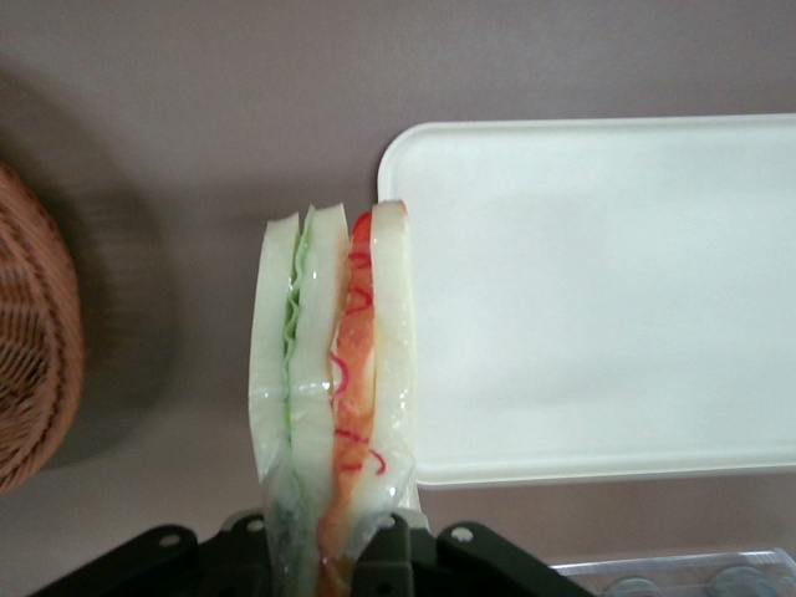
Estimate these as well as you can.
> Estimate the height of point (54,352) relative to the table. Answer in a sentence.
Point (54,352) is 2.4 inches above the table.
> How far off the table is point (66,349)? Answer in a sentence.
Measured up from the table, point (66,349) is at 2.3 inches.
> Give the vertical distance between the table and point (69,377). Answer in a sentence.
Relative to the table, the height of point (69,377) is 2.3 inches.
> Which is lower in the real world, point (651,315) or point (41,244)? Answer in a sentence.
The one that's lower is point (651,315).
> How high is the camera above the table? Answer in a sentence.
The lens's height over the table is 12.4 inches.
